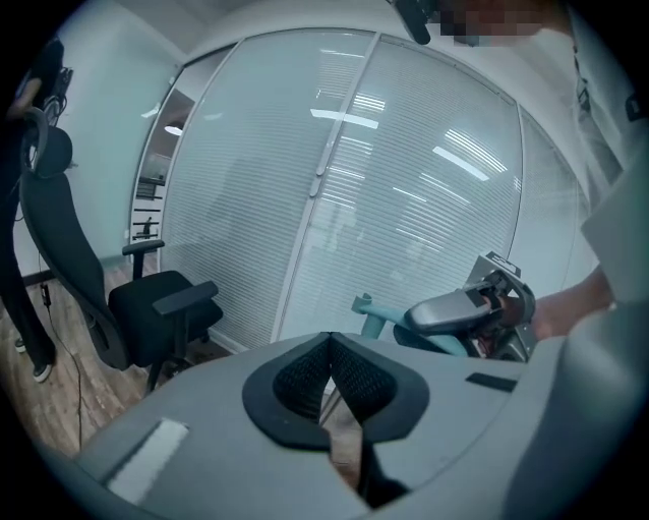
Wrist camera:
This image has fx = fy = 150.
pixel (322, 287) depth (from camera) (centimeters)	72.7
pixel (407, 361) depth (centimeters)	6.0
distance from pixel (398, 161) to pixel (322, 287) (centimeters)	68.4
closer one (pixel (316, 183), pixel (413, 321))	pixel (413, 321)
viewer distance to pixel (300, 260) (centimeters)	71.9
camera-to-pixel (389, 179) distance (centimeters)	60.0
distance from camera to pixel (398, 161) (centimeters)	57.7
distance pixel (407, 361) to pixel (389, 179) (centimeters)	71.7
